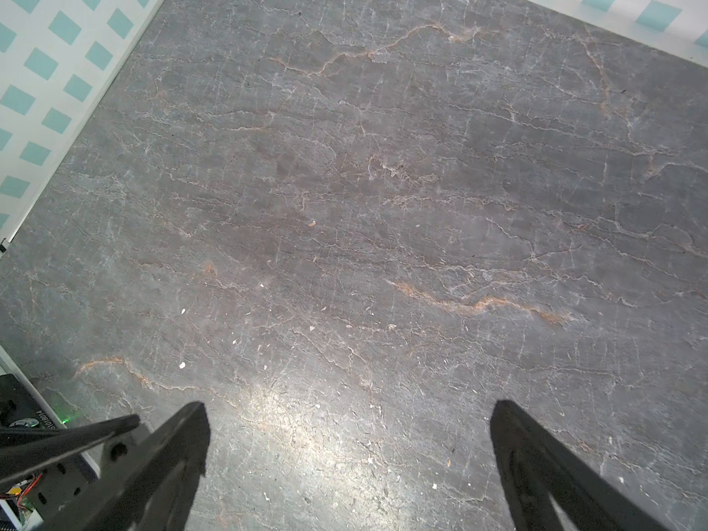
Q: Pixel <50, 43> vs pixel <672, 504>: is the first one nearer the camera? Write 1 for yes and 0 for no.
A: 0
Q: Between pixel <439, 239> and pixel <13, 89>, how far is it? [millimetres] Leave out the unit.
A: 621
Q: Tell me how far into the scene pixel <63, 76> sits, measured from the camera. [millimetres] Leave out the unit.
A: 445
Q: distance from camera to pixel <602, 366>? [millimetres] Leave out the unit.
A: 280
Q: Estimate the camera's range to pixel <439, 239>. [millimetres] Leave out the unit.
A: 319
